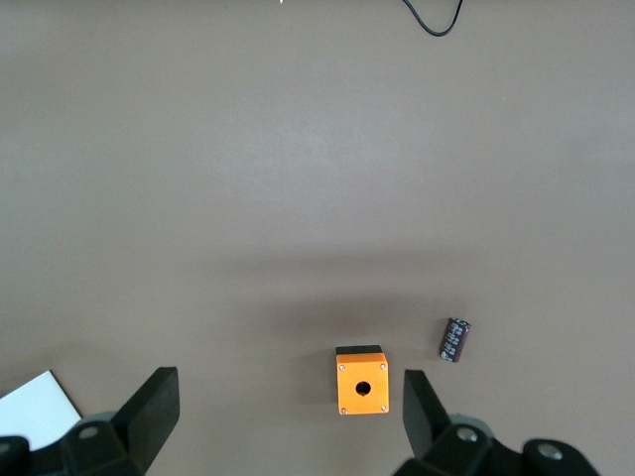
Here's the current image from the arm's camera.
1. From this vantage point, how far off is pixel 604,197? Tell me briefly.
Around 22.8 inches.
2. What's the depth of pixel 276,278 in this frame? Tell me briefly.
Depth: 23.3 inches.
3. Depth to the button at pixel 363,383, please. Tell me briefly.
22.2 inches.
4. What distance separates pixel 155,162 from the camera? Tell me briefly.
Looks like 22.6 inches.
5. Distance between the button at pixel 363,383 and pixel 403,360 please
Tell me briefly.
Straight line: 3.3 inches.
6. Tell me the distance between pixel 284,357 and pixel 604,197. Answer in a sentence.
It's about 21.7 inches.
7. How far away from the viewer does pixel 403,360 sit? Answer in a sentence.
It's roughly 23.9 inches from the lens.
